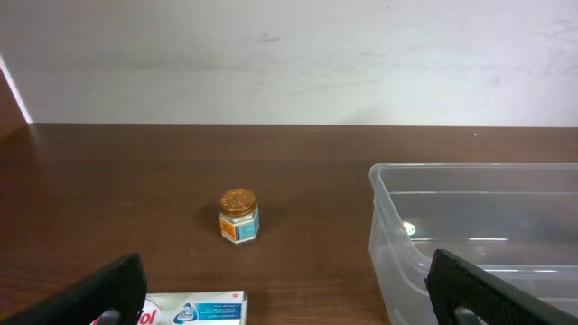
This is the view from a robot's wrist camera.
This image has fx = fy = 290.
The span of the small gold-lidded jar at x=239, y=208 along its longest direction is 61 millimeters.
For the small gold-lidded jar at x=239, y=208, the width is 43 millimeters.
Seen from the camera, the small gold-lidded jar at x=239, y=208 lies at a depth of 319 millimeters.
